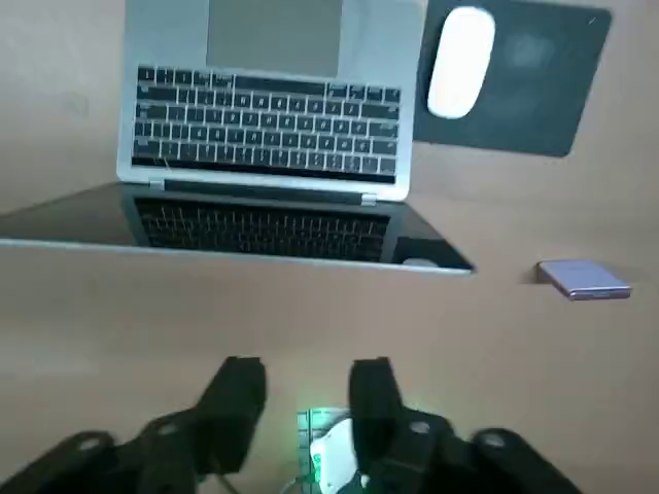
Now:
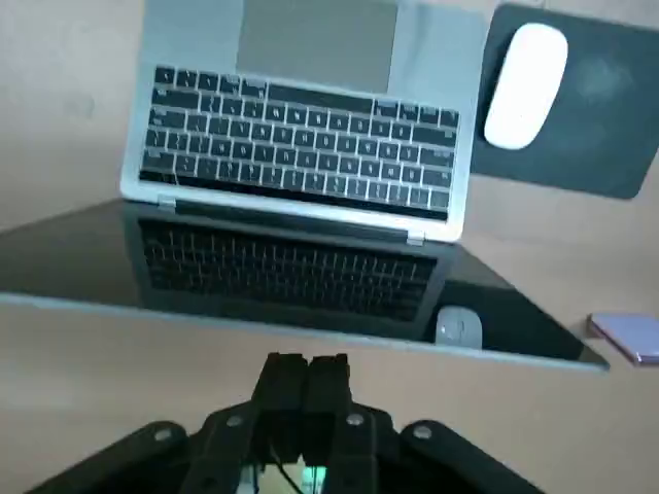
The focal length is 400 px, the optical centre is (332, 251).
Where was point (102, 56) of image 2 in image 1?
[91, 59]
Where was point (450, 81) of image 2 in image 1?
[391, 63]
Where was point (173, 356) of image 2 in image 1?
[175, 321]
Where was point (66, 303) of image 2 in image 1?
[85, 247]
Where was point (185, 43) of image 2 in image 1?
[161, 45]
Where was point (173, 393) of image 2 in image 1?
[178, 354]
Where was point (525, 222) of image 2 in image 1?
[473, 183]
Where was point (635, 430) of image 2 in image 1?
[587, 362]
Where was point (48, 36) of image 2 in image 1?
[43, 45]
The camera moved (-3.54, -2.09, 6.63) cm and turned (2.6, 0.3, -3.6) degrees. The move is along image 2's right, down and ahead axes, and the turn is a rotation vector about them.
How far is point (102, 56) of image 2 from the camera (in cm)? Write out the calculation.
Match in image 1: (91, 59)
Lens distortion: small
With the camera's turn undone = (91, 59) rotated by (-2.6, -0.3, 3.6) degrees = (105, 66)
Shift in y = 66 − 56 = 10 px
Pixels from centre = 66 − 251 = -185 px
Depth = (focal length × move down − pixels from centre × move ahead) / shift = (400 × (-2.09) − (-185) × 6.63) / 10 = (-836 − (-1226.55)) / 10 = 390.55 / 10 = 39.1 cm
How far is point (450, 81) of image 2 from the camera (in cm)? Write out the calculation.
Match in image 1: (391, 63)
Lens distortion: small
With the camera's turn undone = (391, 63) rotated by (-2.6, -0.3, 3.6) degrees = (399, 89)
Shift in x = 399 − 450 = -51 px
Pixels from centre = 399 − 332 = 67 px
Depth = (focal length × move right − pixels from centre × move ahead) / shift = (400 × (-3.54) − 67 × 6.63) / (-51) = (-1416 − 444.21) / (-51) = -1860.21 / (-51) = 36.5 cm
